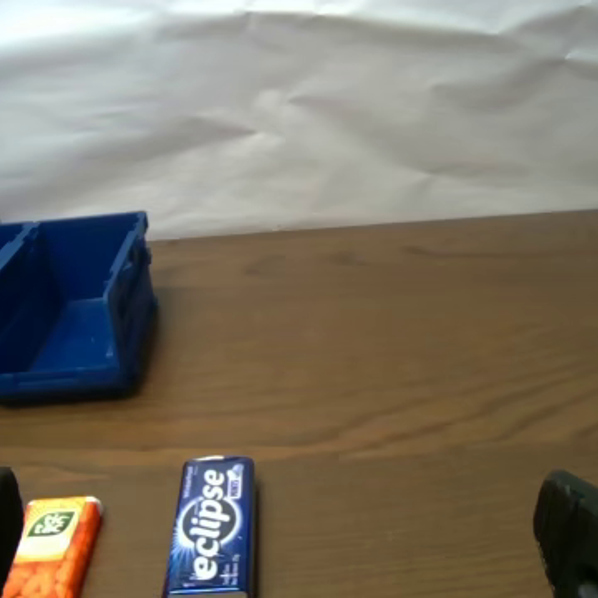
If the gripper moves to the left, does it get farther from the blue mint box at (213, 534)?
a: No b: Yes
a: No
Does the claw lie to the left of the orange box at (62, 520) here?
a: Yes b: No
b: No
